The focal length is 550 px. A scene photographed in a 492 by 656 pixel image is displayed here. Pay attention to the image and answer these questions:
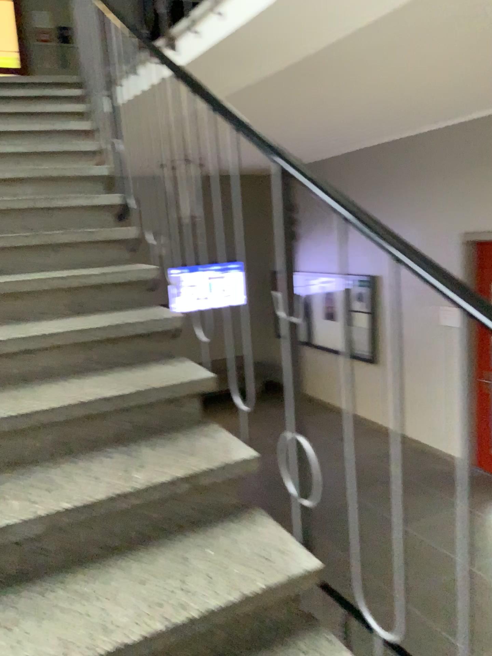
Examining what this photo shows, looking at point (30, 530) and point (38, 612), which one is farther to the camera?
point (30, 530)

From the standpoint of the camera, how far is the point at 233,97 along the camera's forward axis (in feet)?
11.9

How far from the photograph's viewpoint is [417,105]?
13.6 ft

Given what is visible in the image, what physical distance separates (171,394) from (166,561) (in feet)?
1.72

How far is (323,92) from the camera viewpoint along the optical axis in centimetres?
357

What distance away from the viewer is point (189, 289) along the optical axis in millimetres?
1793

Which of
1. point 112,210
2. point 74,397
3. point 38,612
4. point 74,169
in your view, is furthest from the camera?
point 74,169

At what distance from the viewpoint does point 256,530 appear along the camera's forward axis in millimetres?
1409

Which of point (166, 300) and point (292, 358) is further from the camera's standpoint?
point (166, 300)

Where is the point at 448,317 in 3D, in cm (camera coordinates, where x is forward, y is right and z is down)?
(87, 32, 0)

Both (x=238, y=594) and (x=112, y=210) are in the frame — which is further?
(x=112, y=210)

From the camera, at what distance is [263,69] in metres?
3.10

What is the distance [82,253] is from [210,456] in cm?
127

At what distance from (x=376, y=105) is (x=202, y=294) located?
116 inches

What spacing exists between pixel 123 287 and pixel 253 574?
130 cm

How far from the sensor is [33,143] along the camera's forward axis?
3160 mm

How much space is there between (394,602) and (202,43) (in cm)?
289

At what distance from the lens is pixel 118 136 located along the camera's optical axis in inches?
109

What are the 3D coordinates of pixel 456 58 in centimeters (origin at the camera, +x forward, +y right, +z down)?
(309, 119, -148)

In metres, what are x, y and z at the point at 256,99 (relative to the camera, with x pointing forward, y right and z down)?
(3.69, 0.08, -1.49)

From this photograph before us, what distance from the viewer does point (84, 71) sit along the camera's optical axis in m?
2.91

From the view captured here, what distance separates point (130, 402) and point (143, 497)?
13.4 inches

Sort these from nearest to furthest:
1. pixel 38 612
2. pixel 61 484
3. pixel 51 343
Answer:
pixel 38 612 → pixel 61 484 → pixel 51 343
